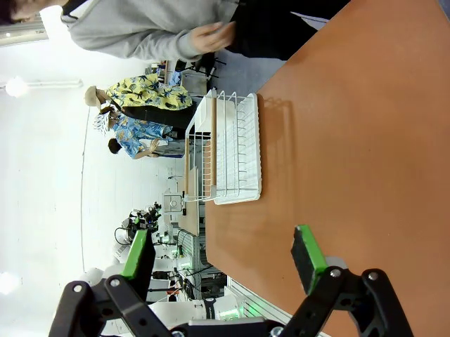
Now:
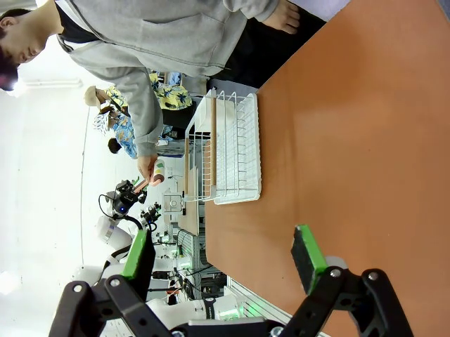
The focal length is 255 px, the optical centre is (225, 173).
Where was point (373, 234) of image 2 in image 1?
[373, 233]
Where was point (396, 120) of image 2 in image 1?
[396, 120]
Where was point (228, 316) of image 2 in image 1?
[228, 317]
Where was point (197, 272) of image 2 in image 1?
[197, 272]
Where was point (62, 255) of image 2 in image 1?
[63, 256]
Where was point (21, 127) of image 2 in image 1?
[21, 127]
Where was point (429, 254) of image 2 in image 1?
[429, 253]
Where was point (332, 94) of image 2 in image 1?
[332, 94]
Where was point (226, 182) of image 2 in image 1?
[226, 182]
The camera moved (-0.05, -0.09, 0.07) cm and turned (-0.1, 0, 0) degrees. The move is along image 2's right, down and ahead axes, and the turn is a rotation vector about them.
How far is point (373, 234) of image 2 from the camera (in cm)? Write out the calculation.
Match in image 1: (373, 233)
Lens distortion: too large to triangulate
Depth ≈ 32.9 cm
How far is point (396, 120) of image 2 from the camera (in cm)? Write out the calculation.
Match in image 1: (396, 120)
Lens distortion: too large to triangulate
Depth ≈ 29.6 cm
